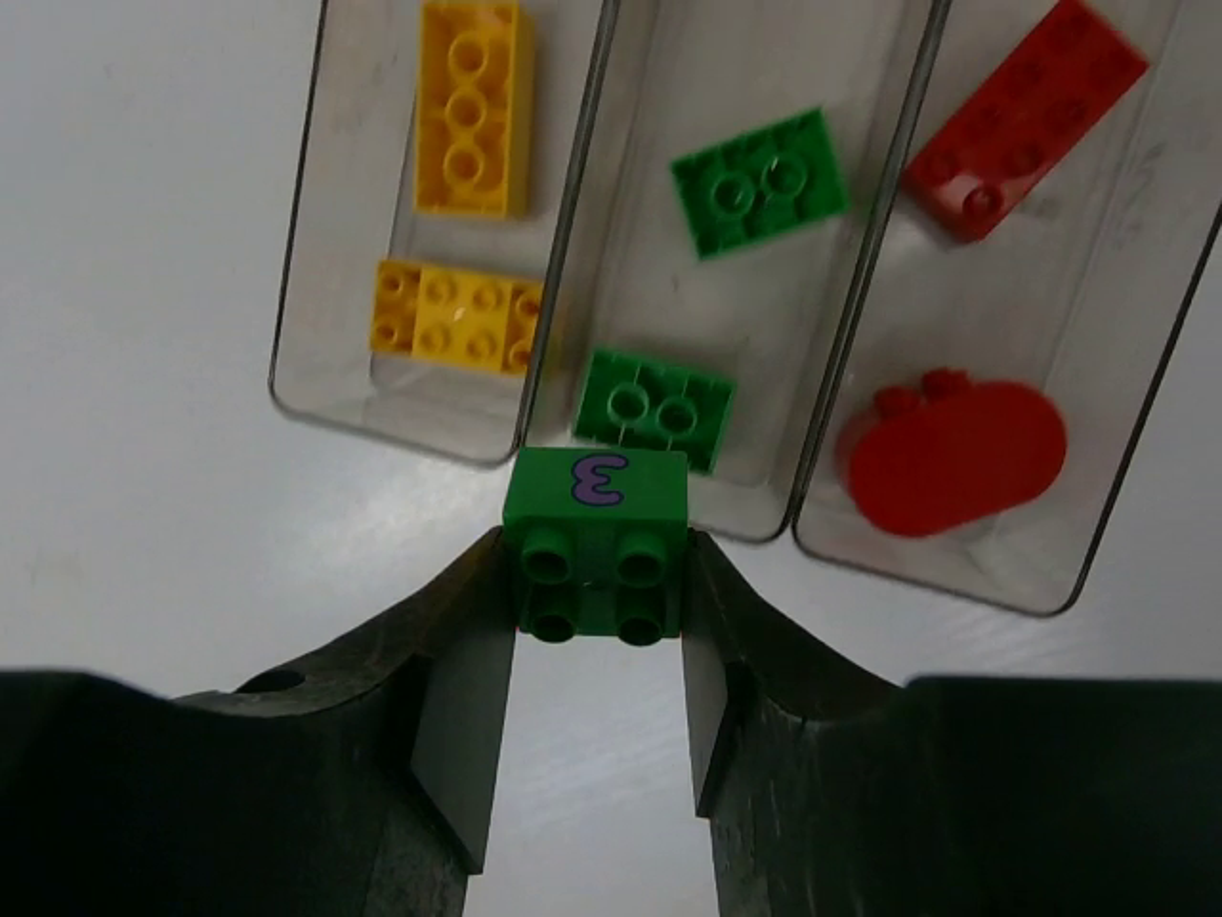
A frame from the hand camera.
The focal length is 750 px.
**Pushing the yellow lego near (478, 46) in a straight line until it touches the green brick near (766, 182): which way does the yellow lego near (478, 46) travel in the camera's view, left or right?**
right

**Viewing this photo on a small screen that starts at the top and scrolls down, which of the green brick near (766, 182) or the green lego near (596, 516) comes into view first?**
the green brick

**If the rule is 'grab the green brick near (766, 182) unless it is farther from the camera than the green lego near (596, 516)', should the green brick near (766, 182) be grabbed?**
no

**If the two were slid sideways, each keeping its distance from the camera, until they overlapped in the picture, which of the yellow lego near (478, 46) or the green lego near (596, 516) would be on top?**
the green lego

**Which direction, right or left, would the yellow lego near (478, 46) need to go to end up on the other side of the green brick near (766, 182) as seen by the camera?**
right

